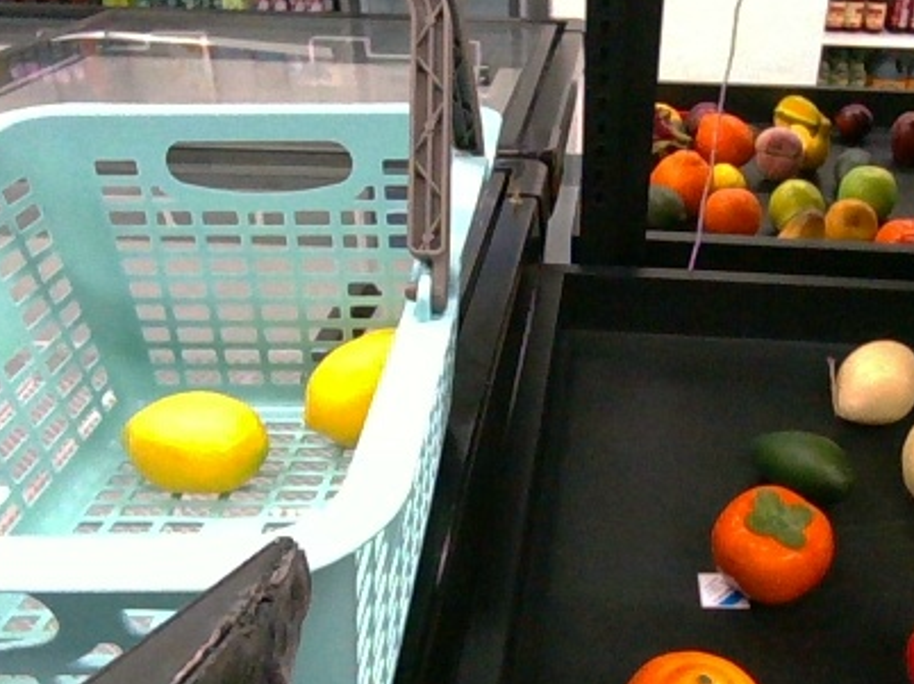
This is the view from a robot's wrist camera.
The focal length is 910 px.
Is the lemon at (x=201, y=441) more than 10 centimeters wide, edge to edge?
No
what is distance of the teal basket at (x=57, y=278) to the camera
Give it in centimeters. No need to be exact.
About 51 centimeters.
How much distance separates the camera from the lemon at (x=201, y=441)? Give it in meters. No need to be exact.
Its depth is about 0.48 meters.
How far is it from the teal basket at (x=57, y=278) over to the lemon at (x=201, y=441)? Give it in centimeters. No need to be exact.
They're about 14 centimeters apart.
